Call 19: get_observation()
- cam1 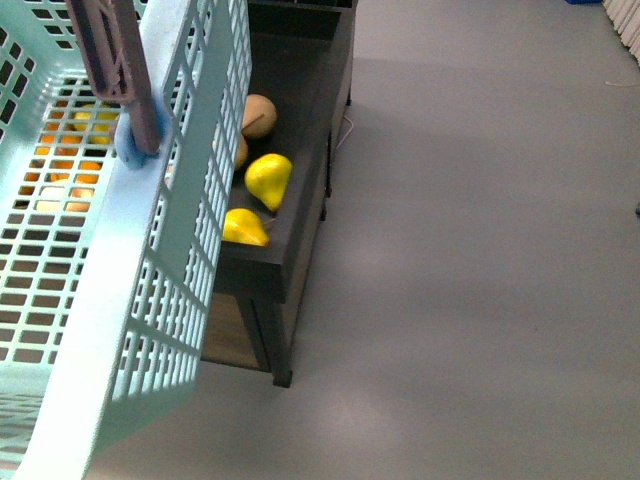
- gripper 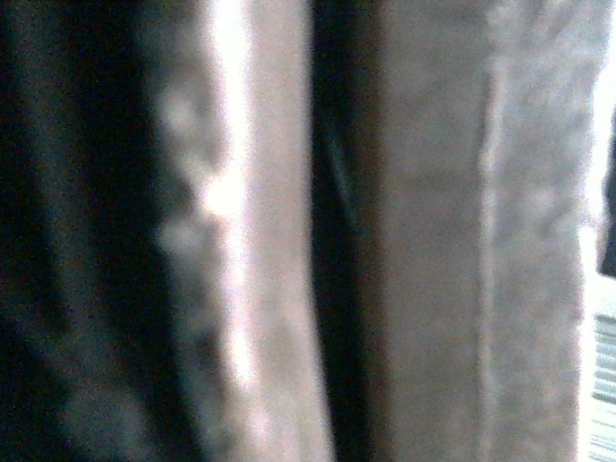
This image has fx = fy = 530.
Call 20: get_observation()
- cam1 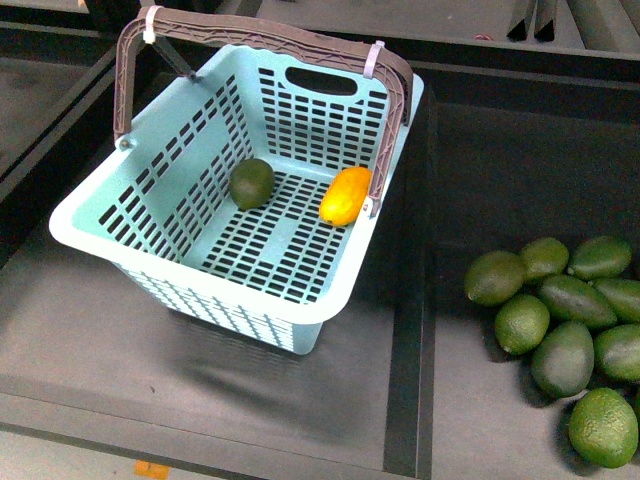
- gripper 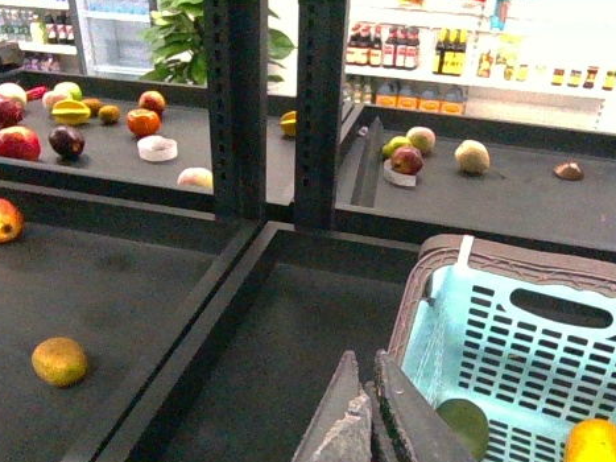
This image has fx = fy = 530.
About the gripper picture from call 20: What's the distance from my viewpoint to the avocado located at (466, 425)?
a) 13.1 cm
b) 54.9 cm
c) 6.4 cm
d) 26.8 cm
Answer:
b
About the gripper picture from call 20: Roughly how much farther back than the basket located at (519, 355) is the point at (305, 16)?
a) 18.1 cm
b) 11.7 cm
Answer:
a
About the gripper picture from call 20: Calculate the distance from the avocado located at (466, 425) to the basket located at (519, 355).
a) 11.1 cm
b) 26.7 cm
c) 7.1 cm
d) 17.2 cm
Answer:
a
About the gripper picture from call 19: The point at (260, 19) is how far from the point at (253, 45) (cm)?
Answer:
0.3 cm
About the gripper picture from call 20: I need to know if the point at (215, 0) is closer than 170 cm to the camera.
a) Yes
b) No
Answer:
a
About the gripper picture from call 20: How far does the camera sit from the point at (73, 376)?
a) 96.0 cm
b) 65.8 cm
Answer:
b
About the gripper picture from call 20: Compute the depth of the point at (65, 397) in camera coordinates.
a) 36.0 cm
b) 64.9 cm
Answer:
b
